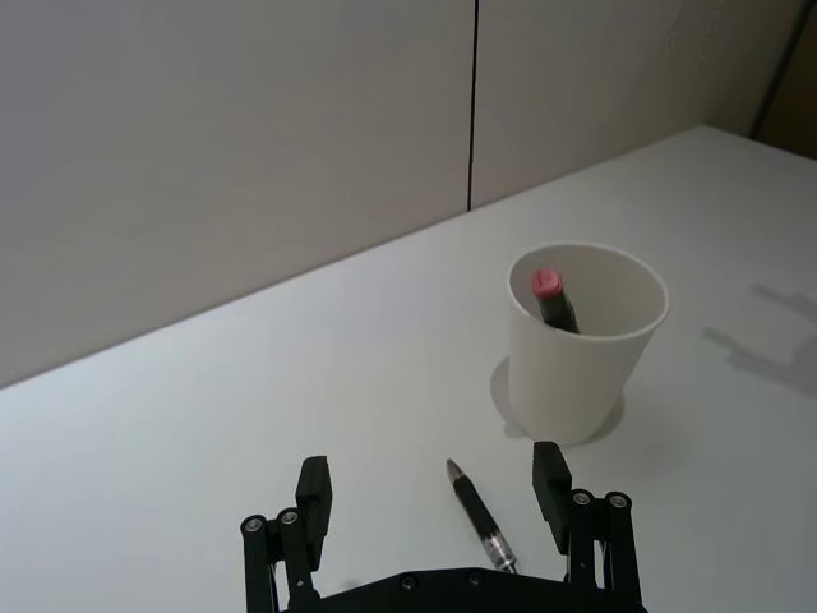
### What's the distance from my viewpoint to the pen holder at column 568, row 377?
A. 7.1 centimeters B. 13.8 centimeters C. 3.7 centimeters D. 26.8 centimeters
D

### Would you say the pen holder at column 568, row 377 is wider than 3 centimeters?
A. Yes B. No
A

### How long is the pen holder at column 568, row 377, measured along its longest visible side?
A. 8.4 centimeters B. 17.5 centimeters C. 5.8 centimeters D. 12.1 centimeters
D

